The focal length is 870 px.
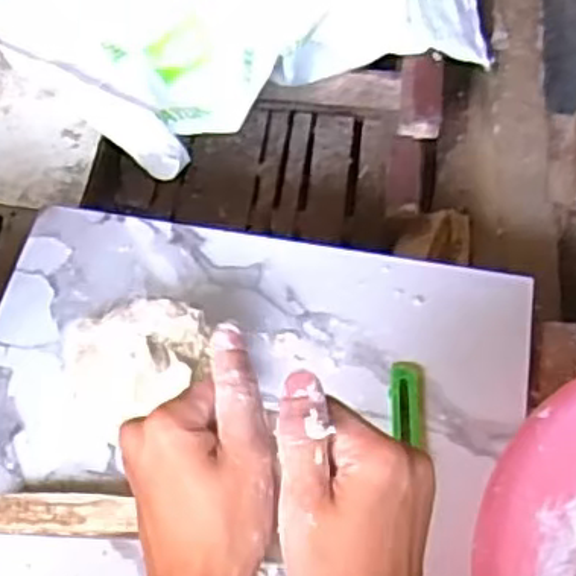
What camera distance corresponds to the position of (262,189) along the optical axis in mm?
1475

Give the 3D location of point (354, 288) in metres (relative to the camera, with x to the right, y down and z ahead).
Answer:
(0.062, 0.003, 0.859)

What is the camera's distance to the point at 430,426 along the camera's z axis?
78.2cm

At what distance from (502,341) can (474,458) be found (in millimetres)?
131

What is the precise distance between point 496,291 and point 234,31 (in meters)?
0.584

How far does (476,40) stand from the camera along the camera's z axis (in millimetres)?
1365

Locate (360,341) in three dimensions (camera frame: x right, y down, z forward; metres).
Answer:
(0.066, 0.052, 0.823)

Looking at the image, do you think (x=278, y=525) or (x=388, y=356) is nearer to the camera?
(x=278, y=525)

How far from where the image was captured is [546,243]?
3.944 ft

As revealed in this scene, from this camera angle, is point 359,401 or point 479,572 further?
point 359,401

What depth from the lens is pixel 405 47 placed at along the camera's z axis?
1.303m

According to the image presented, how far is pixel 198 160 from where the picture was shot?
1.486 meters

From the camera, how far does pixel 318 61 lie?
1.303 meters

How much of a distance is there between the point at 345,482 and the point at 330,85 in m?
1.124

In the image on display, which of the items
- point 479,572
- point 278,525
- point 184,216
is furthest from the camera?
point 184,216

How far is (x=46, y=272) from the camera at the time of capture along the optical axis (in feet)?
2.818

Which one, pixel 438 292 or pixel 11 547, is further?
pixel 438 292

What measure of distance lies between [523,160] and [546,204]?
0.074 m

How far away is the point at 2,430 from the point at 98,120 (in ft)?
2.017

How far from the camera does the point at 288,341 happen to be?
0.826 m

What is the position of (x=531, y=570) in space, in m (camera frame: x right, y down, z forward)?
(0.185, 0.218, 0.674)

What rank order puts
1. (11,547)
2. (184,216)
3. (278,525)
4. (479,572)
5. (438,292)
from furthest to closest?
1. (184,216)
2. (438,292)
3. (11,547)
4. (479,572)
5. (278,525)

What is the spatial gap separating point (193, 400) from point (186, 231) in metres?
0.508
